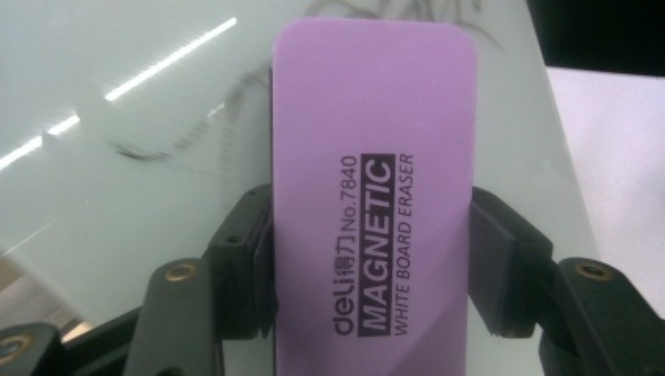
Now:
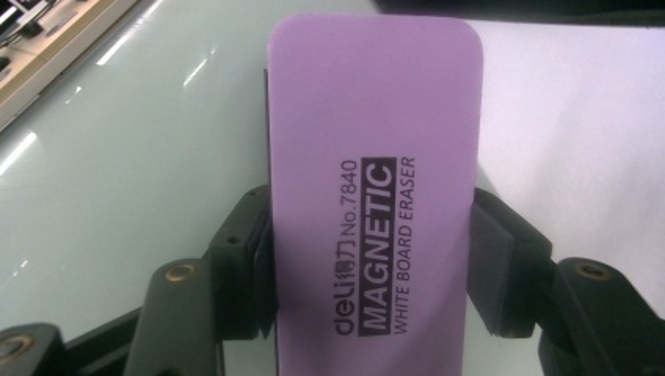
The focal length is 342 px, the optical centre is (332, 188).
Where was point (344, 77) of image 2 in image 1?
moved
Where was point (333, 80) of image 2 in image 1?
moved
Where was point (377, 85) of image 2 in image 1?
moved
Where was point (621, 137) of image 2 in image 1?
[639, 151]
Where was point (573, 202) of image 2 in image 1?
[596, 198]
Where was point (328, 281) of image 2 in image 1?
moved
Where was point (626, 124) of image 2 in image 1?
[643, 143]
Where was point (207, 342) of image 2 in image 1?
on the gripper
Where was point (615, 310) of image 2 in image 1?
on the gripper
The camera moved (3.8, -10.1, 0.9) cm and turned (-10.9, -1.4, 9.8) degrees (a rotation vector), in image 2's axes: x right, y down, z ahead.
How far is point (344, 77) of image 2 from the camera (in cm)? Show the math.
Match in image 1: it moved, so can't triangulate
Estimated depth ≈ 7.8 cm
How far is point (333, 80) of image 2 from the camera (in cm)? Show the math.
Match in image 1: it moved, so can't triangulate
Estimated depth ≈ 7.8 cm
